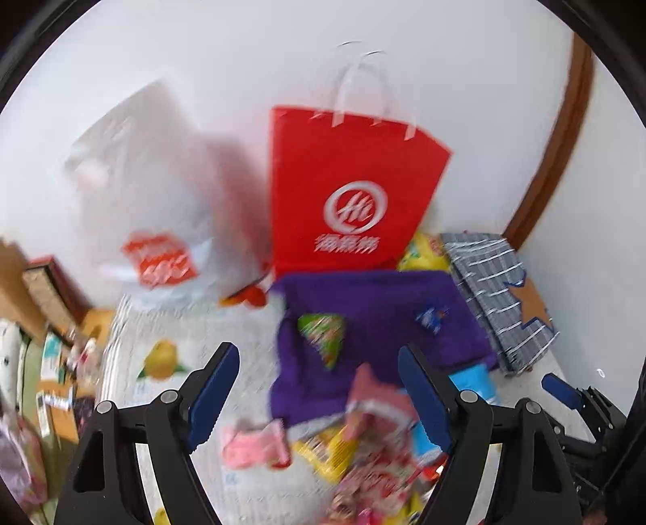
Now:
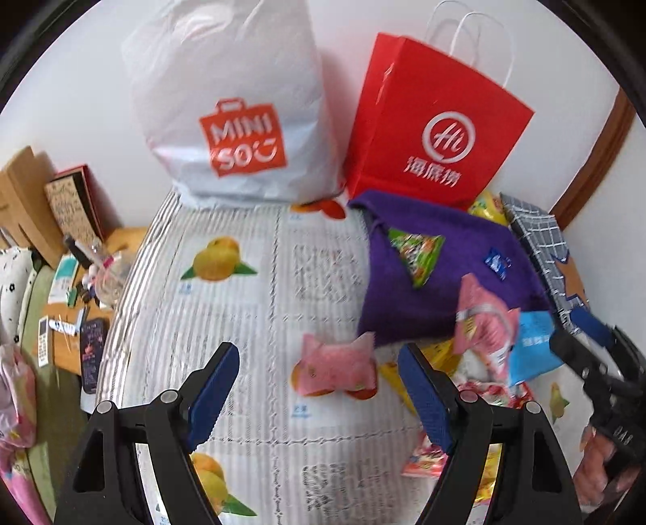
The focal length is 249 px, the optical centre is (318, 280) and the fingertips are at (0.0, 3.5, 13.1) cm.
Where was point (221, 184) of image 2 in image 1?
[155, 293]
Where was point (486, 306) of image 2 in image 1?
[372, 400]
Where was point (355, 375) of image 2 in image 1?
[266, 454]
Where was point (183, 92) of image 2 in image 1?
[100, 229]
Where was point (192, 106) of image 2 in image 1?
[112, 238]
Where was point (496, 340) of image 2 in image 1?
[388, 425]
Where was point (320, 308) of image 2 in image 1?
[241, 398]
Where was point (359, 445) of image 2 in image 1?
[280, 503]
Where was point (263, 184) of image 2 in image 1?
[187, 290]
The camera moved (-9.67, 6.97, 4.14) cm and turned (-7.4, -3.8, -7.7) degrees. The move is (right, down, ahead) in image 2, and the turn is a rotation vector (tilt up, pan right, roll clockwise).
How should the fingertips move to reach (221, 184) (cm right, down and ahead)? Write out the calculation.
Match in image 1: (155, 293)
Lens distortion: too large to triangulate
Estimated depth ≈ 28.2 cm
Right of the camera ≈ -12.3 cm
Down from the camera ≈ -12.2 cm
Offset = (right, down, depth) - fingertips = (-12.3, -12.2, 28.2) - (0.0, 3.5, 13.1) = (-12.3, -15.7, 15.1) cm
Is that point where the fingertips would close? no
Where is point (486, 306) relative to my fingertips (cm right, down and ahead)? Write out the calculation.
Match in image 1: (372, 400)
Lens distortion: too large to triangulate
Estimated depth ≈ 17.7 cm
Right of the camera ≈ 14.4 cm
Down from the camera ≈ 2.2 cm
Offset = (right, down, depth) - fingertips = (14.4, 2.2, 17.7) - (0.0, 3.5, 13.1) = (14.4, -1.3, 4.6) cm
Is that point where the fingertips would close? no
